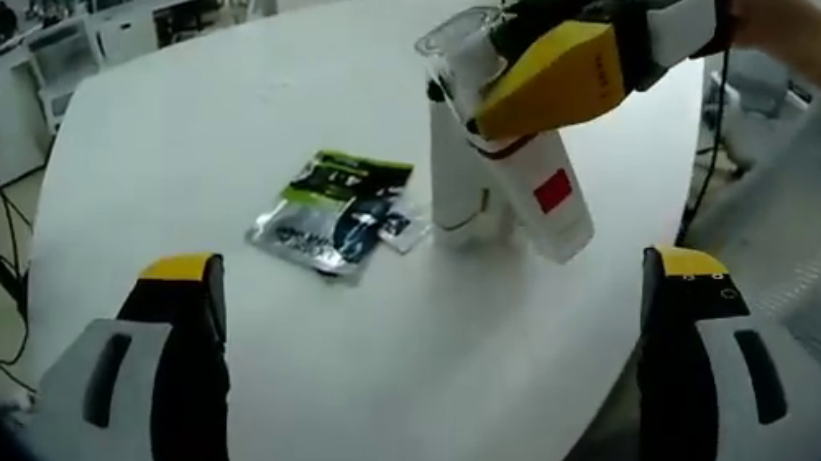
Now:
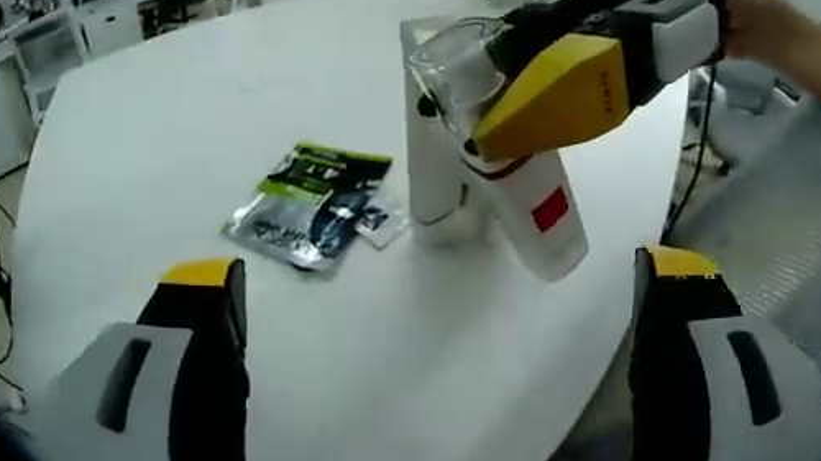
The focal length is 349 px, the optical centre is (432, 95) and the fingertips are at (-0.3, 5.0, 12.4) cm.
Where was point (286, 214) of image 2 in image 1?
[310, 220]
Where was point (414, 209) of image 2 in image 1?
[436, 215]
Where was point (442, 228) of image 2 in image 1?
[463, 233]
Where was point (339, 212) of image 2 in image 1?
[361, 218]
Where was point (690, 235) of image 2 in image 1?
[705, 238]
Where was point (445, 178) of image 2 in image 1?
[468, 184]
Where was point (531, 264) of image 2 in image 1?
[542, 251]
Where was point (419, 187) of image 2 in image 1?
[440, 192]
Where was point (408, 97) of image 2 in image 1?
[428, 100]
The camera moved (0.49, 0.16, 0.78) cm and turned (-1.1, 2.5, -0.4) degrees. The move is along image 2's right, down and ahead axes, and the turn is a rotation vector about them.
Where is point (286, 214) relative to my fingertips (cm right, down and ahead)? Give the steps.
In image 1: (310, 220)
Lens distortion: too large to triangulate
Depth by eye ≈ 28.2 cm
Right of the camera ≈ -13.1 cm
Down from the camera ≈ 10.7 cm
From the fingertips = (right, down, depth) - fingertips = (-13.1, 10.7, 28.2) - (-0.3, 5.0, 12.4) = (-12.8, 5.7, 15.8) cm
If I closed now, would that point be between the fingertips? no
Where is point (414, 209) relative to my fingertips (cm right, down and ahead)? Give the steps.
In image 1: (436, 215)
Lens distortion: small
Without the rotation = (436, 215) rotated by (1.1, -2.5, 0.4) degrees = (420, 208)
Parallax in x = 420 - 414 = 6 px, too small to triangulate
Depth by eye ≈ 25.1 cm
Right of the camera ≈ -1.3 cm
Down from the camera ≈ 8.5 cm
From the fingertips = (right, down, depth) - fingertips = (-1.3, 8.5, 25.1) - (-0.3, 5.0, 12.4) = (-1.0, 3.5, 12.7) cm
If I closed now, would that point be between the fingertips? no
